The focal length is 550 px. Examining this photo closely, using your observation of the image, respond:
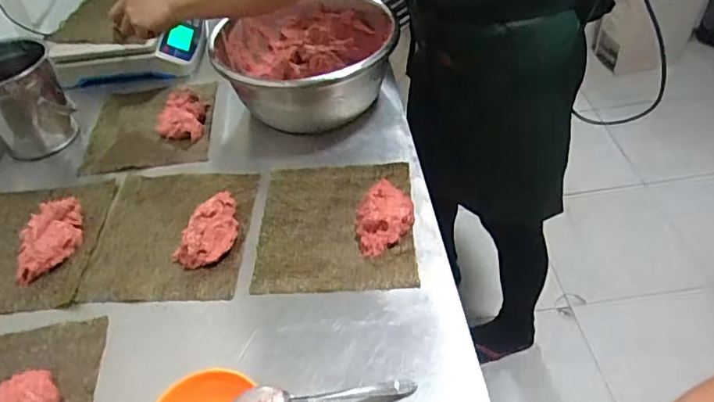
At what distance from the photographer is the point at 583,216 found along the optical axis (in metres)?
1.662

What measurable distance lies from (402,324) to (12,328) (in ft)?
1.405

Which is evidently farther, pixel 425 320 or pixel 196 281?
pixel 196 281

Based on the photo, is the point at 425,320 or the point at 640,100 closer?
the point at 425,320

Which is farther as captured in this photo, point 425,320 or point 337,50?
point 337,50

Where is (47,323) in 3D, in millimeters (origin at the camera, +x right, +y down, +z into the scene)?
(-342, 135, 609)

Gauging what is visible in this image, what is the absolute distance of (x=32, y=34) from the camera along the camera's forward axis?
861 mm

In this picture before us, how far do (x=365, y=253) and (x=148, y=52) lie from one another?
0.549 metres

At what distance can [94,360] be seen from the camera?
0.572 meters

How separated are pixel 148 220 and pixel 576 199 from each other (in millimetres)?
1393

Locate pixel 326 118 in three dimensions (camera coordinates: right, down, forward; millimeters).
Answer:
(-42, -116, 772)

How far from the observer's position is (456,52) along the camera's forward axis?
2.925 ft

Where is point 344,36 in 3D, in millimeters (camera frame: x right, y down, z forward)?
(-20, -255, 853)

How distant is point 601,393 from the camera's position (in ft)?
4.261

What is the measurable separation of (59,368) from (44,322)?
0.071 meters

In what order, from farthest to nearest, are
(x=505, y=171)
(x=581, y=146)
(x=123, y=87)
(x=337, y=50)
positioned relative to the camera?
1. (x=581, y=146)
2. (x=505, y=171)
3. (x=123, y=87)
4. (x=337, y=50)

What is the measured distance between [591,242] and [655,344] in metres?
0.331

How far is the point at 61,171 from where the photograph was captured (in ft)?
2.869

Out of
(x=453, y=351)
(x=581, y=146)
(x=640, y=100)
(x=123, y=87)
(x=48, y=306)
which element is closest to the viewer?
(x=453, y=351)

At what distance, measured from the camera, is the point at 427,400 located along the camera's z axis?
0.504 meters

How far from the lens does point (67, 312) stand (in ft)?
2.016

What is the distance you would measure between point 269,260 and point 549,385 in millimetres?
959

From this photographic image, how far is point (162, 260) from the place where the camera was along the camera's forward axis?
0.652 metres
